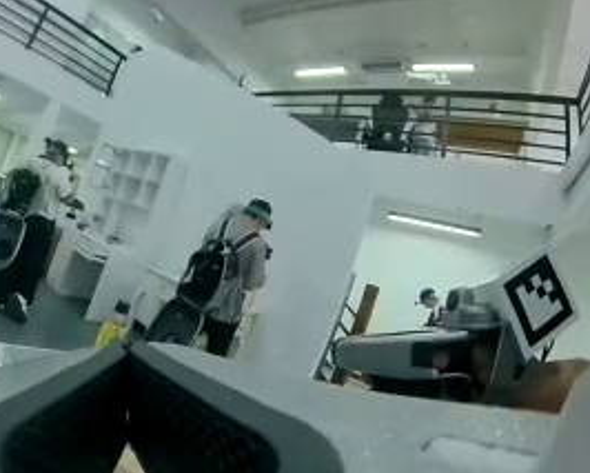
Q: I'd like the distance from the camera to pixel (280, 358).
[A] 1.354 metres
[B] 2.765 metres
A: B
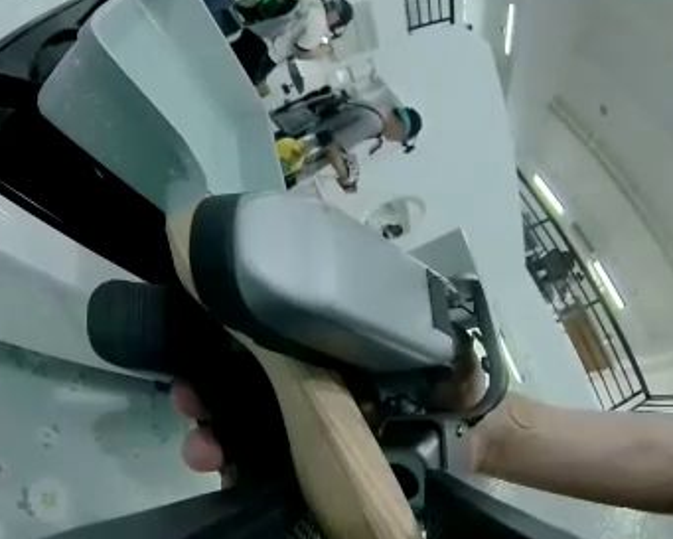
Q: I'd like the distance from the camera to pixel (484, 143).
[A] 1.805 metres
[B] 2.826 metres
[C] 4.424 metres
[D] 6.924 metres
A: B
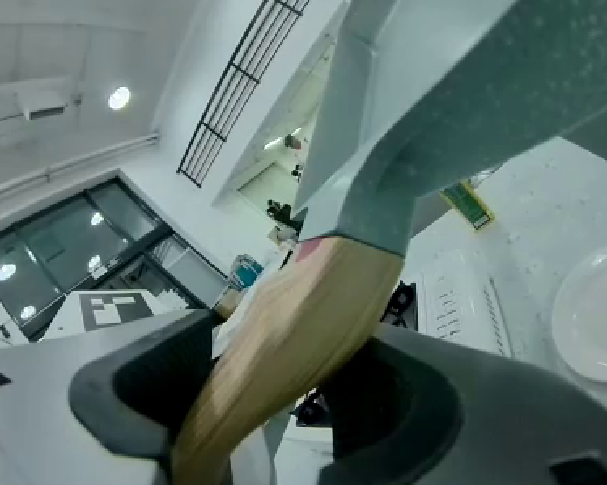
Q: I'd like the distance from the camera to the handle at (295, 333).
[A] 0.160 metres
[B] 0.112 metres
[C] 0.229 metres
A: A
